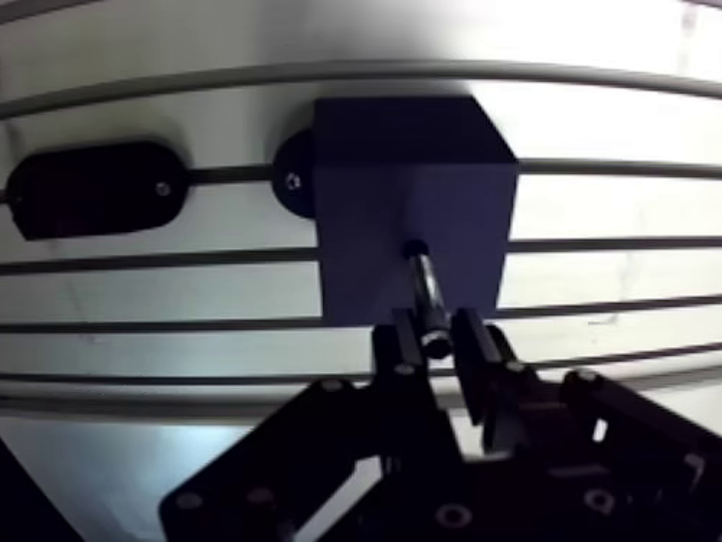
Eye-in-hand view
(1) Tell me how far into the scene the bolt near (425,289) sits, measured from the camera. [m] No need to be exact.
Solution: 0.19 m
(2) Of point (136,307) and point (127,49), which has the smaller depth?
Solution: point (127,49)
(3) How far is point (319,147) from where the picture was taken in m? No need to be exact.
Solution: 0.20 m
(4) Can you see whether point (56,453) or point (199,180) is farther from the camera?
Solution: point (56,453)
(5) By how much does the camera's distance to point (244,388) exceed its distance to point (620,67) in m? No need to be exact.
Solution: 0.13 m
(6) Between point (620,67) and the bolt near (425,289), what's the distance in m? No need to be exact.
Solution: 0.16 m
